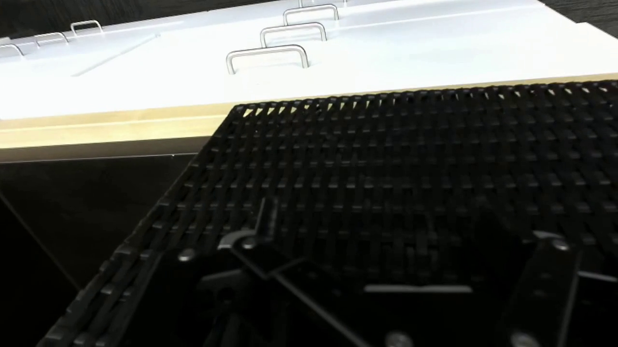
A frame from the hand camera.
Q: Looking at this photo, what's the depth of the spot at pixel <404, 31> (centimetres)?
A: 54.5
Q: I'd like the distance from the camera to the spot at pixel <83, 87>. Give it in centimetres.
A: 57.1
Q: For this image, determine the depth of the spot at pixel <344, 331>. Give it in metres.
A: 0.073
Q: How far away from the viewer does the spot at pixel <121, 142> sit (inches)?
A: 16.5
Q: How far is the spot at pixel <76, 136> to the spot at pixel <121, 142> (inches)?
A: 2.5
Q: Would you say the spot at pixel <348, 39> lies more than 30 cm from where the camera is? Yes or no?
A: Yes
